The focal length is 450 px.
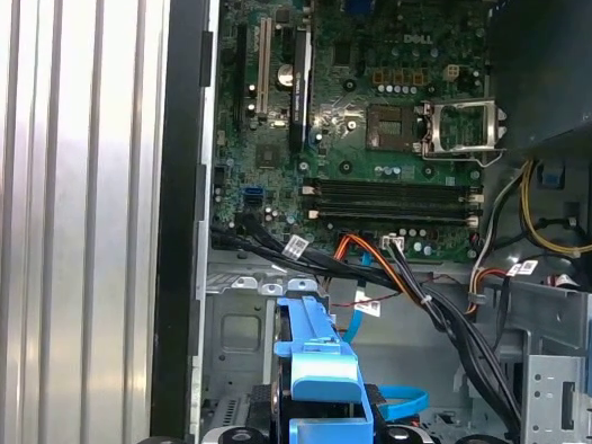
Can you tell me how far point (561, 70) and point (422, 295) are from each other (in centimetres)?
18.7

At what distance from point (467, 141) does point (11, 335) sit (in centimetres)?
45.5

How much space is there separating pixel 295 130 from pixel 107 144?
0.636 ft

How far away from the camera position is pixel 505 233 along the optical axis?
0.414 metres

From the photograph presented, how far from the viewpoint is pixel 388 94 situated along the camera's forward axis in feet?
1.346

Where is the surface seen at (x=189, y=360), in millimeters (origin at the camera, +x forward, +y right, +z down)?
(242, -59, 76)

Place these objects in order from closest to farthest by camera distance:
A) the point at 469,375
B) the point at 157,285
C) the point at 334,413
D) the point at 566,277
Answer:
the point at 334,413, the point at 157,285, the point at 469,375, the point at 566,277

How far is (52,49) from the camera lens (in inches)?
16.49

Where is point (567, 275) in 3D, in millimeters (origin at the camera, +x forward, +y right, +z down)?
(359, 217, 43)

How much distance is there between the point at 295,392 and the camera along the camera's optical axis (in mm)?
116

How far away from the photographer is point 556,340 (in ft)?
0.948

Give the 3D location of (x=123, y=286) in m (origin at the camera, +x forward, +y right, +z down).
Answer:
(0.411, -0.162, 0.061)

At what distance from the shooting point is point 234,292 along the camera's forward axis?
10.23 inches

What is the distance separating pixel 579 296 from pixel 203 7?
0.279 m

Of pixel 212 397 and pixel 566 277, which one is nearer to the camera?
pixel 566 277

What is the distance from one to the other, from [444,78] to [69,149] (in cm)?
35.4

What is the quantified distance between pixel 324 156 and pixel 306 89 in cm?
8.2

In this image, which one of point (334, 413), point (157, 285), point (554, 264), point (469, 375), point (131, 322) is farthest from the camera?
point (131, 322)

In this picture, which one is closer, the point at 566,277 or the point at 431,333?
the point at 566,277

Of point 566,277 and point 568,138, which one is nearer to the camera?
point 568,138

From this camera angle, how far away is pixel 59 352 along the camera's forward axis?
40.6 cm

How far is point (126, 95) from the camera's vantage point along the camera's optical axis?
420 millimetres

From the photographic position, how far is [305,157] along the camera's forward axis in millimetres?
406
